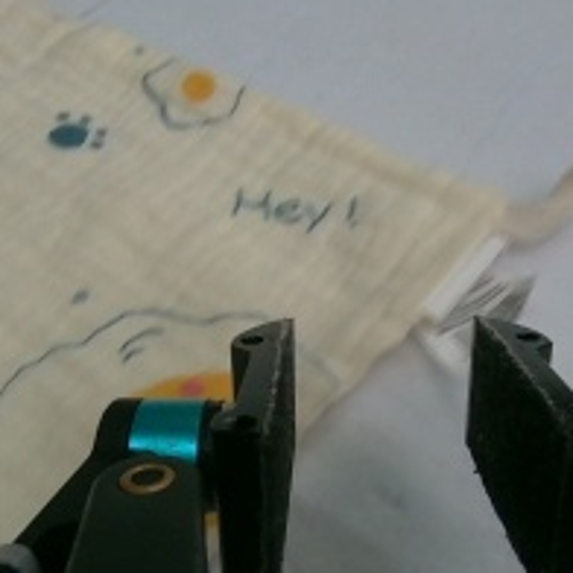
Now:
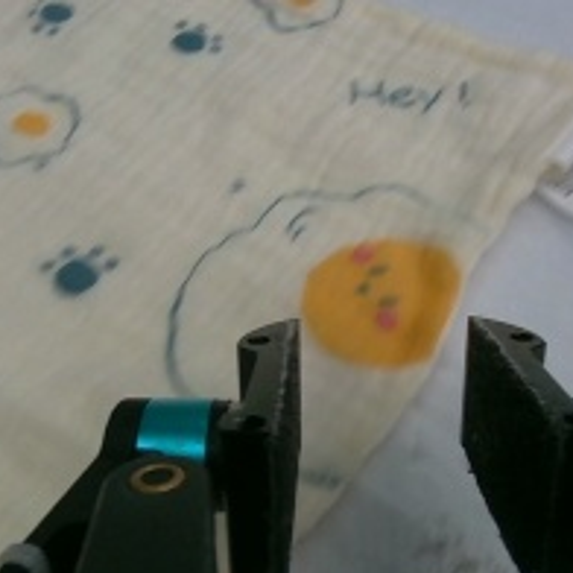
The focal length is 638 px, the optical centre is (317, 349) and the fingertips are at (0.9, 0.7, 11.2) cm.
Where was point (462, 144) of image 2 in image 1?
[343, 271]
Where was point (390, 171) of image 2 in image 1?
[256, 294]
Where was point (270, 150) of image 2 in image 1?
[130, 261]
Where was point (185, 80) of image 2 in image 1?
[54, 177]
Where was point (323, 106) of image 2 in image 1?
[200, 216]
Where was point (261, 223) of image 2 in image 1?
[92, 340]
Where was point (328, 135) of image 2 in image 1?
[199, 250]
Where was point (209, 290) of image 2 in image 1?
[16, 414]
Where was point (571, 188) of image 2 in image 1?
[447, 327]
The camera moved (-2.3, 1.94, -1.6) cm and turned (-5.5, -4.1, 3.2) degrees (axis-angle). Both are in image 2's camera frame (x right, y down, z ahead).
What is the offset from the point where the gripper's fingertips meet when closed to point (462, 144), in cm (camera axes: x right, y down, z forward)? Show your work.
In image 1: (343, 271)
Lens distortion: small
Without the rotation = (343, 271) rotated by (5.5, 4.1, -3.2) degrees = (384, 205)
Disparity in x = 384 − 462 = -78 px
Pixels from centre = 384 − 317 = 67 px
Depth = (focal length × move right − pixels from centre × move ahead) ÷ disparity = (638 × (-2.3) − 67 × (-1.6)) ÷ (-78) = (-1467.4 − (-107.2)) ÷ (-78) = -1360.2 ÷ (-78) = 17.4 cm
Right of the camera = (x − centre x) × depth ÷ focal length = (462 − 317) × 17.4 ÷ 638 = 4.0 cm
Down from the camera = (y − centre y) × depth ÷ focal length = (144 − 349) × 17.4 ÷ 638 = -5.6 cm
From the fingertips = (right, down, depth) − fingertips = (4.0, -5.6, 17.4) − (0.9, 0.7, 11.2) = (3.1, -6.3, 6.2) cm
Would the fingertips close on that exact spot? no
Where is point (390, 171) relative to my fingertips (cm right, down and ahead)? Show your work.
In image 1: (256, 294)
Lens distortion: small
Without the rotation = (256, 294) rotated by (5.5, 4.1, -3.2) degrees = (297, 234)
Disparity in x = 297 − 390 = -93 px
Pixels from centre = 297 − 317 = -20 px
Depth = (focal length × move right − pixels from centre × move ahead) ÷ disparity = (638 × (-2.3) − (-20) × (-1.6)) ÷ (-93) = (-1467.4 − 32) ÷ (-93) = -1499.4 ÷ (-93) = 16.1 cm
Right of the camera = (x − centre x) × depth ÷ focal length = (390 − 317) × 16.1 ÷ 638 = 1.8 cm
Down from the camera = (y − centre y) × depth ÷ focal length = (171 − 349) × 16.1 ÷ 638 = -4.5 cm
From the fingertips = (right, down, depth) − fingertips = (1.8, -4.5, 16.1) − (0.9, 0.7, 11.2) = (0.9, -5.2, 4.9) cm
Would the fingertips close on that exact spot? no
